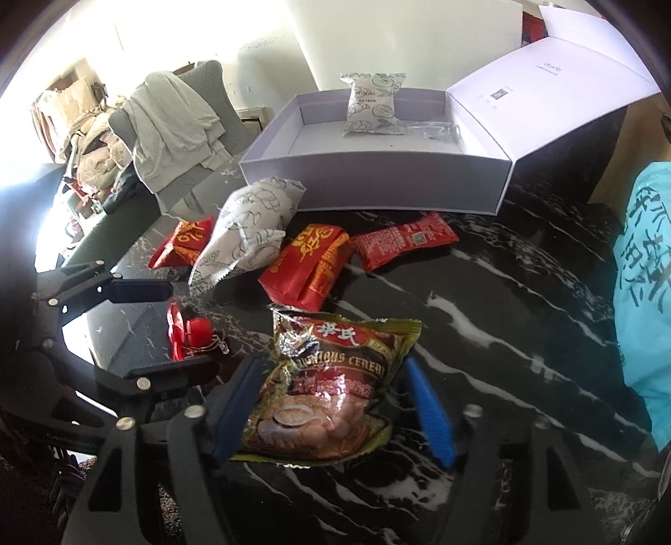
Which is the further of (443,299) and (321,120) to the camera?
(321,120)

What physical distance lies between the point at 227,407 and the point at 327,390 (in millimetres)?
43

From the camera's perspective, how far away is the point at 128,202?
0.666 m

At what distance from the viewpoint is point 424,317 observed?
155 mm

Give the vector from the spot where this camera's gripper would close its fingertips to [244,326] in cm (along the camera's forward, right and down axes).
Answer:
(4.1, -6.2, -1.2)

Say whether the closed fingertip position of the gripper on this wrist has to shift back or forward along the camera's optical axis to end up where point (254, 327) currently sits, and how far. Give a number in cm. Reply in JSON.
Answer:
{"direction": "forward", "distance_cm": 3.9}

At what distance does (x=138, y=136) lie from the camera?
0.520 meters

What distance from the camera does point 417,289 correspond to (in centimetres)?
16.6

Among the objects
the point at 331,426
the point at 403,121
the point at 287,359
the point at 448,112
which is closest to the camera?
the point at 331,426

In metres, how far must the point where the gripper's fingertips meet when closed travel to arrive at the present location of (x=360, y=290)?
0.059

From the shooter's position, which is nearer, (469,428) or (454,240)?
(469,428)

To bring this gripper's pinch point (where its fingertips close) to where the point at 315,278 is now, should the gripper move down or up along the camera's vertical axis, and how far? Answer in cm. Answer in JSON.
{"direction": "up", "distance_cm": 4.4}

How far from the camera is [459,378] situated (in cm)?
13.0

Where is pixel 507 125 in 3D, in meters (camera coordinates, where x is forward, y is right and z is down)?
(0.155, 0.155, -0.146)

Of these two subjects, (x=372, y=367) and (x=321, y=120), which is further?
(x=321, y=120)

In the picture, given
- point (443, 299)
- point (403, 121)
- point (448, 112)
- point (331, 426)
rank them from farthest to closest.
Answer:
point (403, 121)
point (448, 112)
point (443, 299)
point (331, 426)

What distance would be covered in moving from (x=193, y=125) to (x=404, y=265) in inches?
33.92

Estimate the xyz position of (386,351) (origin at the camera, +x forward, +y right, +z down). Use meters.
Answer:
(0.116, 0.025, 0.029)

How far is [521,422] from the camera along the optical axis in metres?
0.107

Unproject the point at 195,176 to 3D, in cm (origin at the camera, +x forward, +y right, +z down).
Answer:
(71.8, -46.3, -38.3)

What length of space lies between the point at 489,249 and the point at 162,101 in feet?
3.153

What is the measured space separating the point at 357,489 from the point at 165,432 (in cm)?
10.0

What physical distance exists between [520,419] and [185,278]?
0.275 metres

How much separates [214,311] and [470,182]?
0.223 metres

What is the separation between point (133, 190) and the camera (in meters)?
0.666

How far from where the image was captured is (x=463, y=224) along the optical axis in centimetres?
19.2

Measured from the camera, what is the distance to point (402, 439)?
0.118 meters
